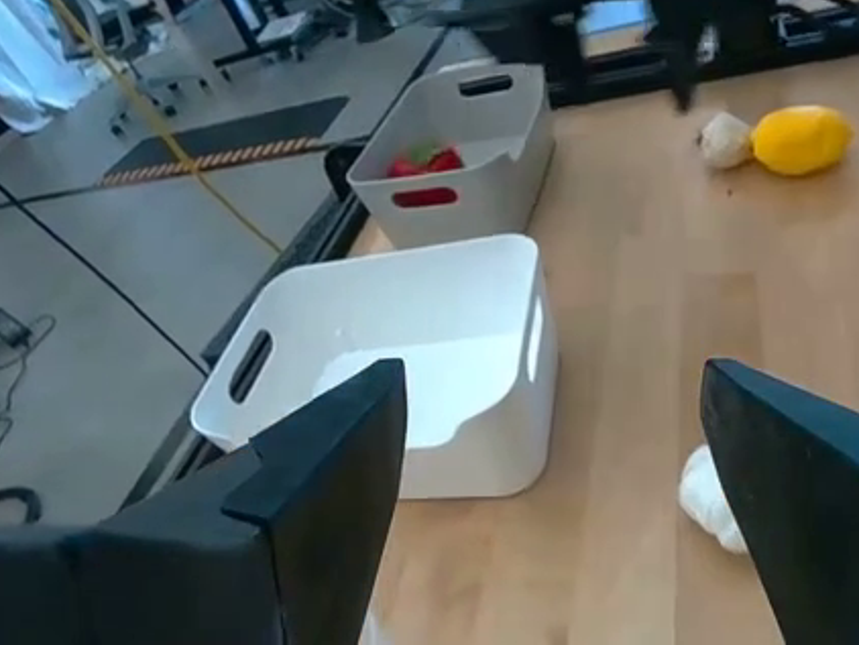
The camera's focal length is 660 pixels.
Where would you grab the yellow lemon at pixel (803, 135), its left or right side, to pull it out toward the nearest side edge of the image? Answer: right
After a horizontal flip (left swapped with right), which half of the image would the yellow lemon be in, left or right? Answer: left
